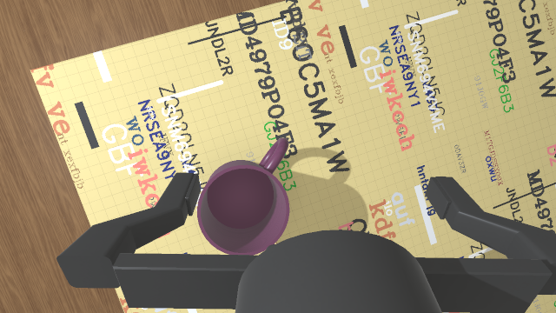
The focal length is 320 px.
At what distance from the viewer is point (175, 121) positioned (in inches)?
13.65

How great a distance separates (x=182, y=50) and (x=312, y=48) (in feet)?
0.472

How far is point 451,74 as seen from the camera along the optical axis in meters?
0.394

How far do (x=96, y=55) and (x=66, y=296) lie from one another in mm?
1201

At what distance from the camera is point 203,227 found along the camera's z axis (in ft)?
0.896

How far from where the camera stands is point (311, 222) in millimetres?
375

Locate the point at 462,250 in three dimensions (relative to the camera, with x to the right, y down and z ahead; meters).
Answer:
(0.235, 0.120, 0.406)

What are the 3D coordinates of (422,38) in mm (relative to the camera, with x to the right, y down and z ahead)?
(175, -142, 386)

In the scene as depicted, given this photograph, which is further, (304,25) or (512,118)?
(512,118)

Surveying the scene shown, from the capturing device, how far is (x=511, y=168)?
0.412 meters

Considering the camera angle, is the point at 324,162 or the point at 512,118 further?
the point at 512,118

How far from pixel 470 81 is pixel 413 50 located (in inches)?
3.34

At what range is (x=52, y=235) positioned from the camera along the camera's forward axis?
3.807 feet

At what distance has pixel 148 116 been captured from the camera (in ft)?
1.123

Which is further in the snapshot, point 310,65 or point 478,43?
point 478,43

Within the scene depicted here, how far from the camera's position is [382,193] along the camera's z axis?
387 mm

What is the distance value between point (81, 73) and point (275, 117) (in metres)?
0.208
